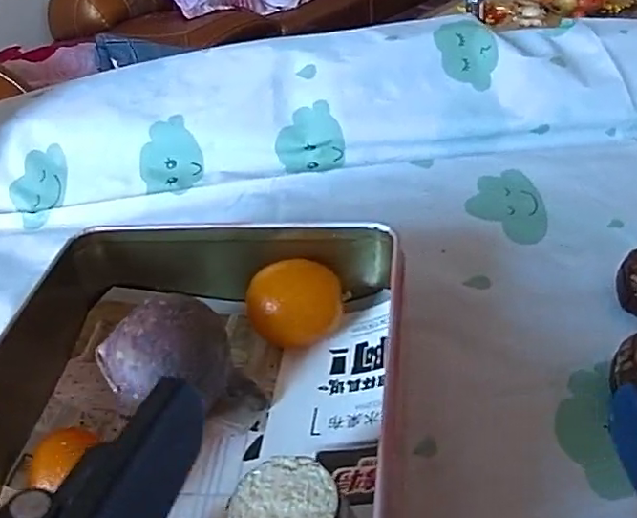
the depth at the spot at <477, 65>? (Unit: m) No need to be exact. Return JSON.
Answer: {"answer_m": 0.37}
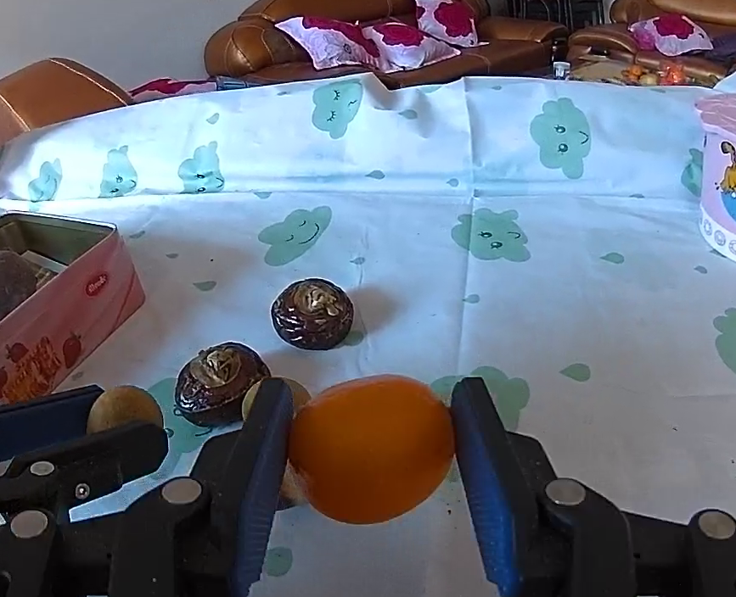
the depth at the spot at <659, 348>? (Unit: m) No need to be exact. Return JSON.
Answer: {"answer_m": 0.21}
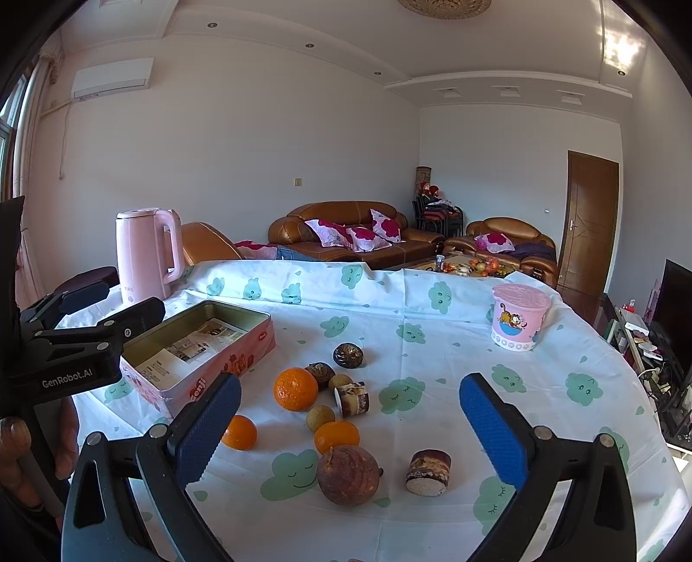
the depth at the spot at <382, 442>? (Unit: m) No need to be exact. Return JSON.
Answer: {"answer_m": 0.22}
